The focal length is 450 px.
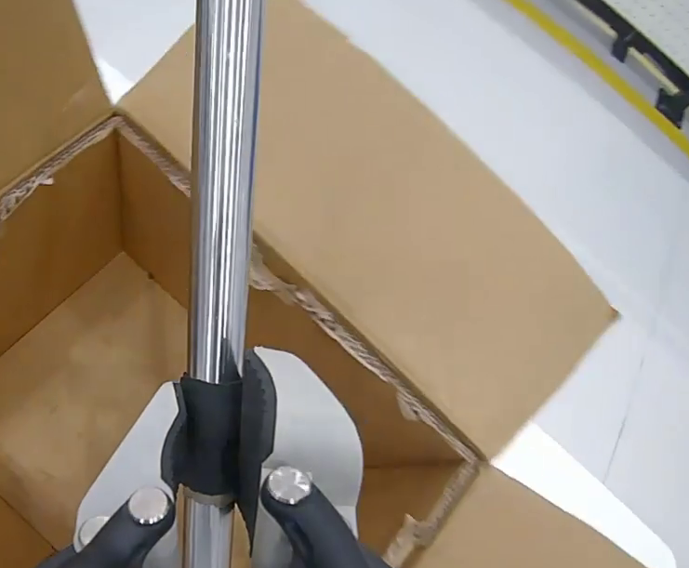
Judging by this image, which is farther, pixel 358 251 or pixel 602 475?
pixel 602 475

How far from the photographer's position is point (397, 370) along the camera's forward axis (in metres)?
0.27

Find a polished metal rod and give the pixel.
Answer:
(221, 151)

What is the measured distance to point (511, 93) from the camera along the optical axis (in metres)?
1.79

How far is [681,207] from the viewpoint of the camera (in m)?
1.94

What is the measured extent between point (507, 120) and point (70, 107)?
167.2 cm

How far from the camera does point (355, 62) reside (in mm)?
305

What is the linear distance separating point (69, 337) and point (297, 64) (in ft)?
0.88

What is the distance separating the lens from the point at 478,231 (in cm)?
29.9

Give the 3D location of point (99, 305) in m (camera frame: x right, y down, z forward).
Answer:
(-0.212, 0.019, 0.359)

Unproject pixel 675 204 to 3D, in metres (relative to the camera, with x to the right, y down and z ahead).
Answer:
(1.163, -0.264, 1.928)

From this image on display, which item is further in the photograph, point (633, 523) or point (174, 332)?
point (633, 523)

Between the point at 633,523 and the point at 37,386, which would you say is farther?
the point at 633,523

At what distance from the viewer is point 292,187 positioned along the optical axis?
0.28 metres

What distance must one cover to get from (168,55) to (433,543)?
32.2 cm

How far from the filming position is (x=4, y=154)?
212mm

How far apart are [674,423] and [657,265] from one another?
0.53 meters

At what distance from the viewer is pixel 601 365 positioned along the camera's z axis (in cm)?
143.5
